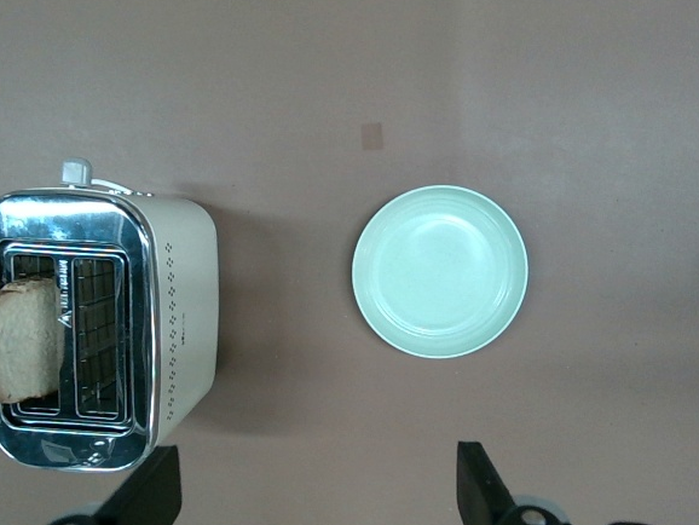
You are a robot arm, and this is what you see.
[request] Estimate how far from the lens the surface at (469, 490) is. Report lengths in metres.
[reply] 0.130 m
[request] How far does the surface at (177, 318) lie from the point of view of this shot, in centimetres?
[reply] 43.3 cm
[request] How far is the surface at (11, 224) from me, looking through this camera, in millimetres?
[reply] 384 mm
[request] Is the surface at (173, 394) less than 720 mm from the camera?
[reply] yes
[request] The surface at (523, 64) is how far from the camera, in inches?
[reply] 20.8 in
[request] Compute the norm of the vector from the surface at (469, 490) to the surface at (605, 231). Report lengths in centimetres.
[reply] 50.0 cm
